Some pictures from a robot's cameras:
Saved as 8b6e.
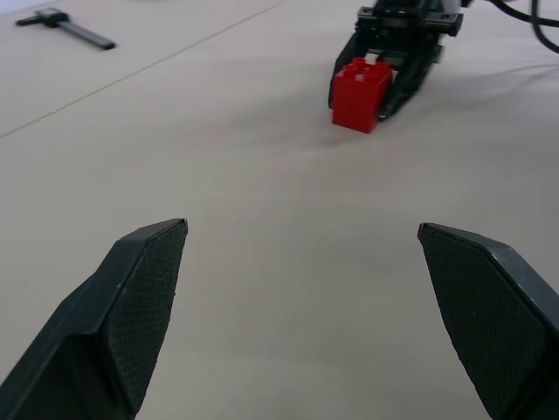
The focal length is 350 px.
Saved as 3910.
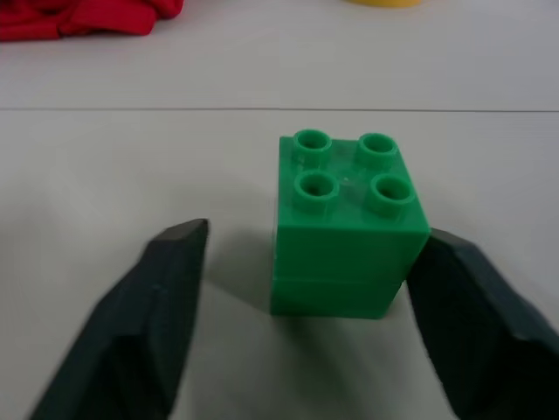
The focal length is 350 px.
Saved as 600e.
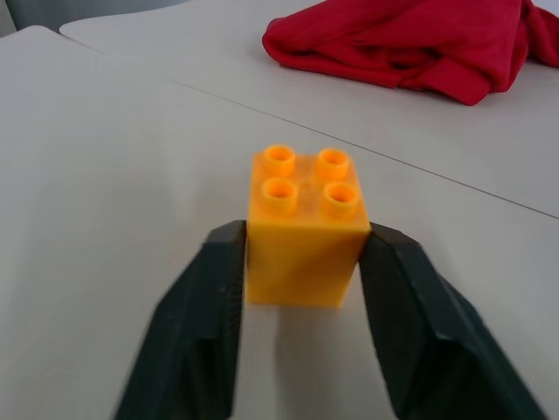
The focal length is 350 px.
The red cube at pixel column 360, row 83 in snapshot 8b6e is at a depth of 9.4 inches.
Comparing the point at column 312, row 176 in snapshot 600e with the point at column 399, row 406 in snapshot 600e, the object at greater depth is the point at column 312, row 176 in snapshot 600e.
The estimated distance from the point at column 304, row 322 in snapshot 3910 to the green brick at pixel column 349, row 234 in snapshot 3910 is 1.3 inches.
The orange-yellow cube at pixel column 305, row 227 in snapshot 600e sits 3.4 inches from the camera.
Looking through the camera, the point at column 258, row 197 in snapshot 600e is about 3.6 inches away.
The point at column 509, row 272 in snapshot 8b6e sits 2.7 inches from the camera.
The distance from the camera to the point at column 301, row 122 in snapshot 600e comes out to 7.8 inches.
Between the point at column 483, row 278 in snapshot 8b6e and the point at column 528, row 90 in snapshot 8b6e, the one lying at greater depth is the point at column 528, row 90 in snapshot 8b6e.
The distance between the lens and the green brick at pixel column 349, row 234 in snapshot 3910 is 3.0 inches.
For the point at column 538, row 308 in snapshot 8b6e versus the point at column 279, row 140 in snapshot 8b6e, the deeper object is the point at column 279, row 140 in snapshot 8b6e.
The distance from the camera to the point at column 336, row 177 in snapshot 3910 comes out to 3.4 inches.
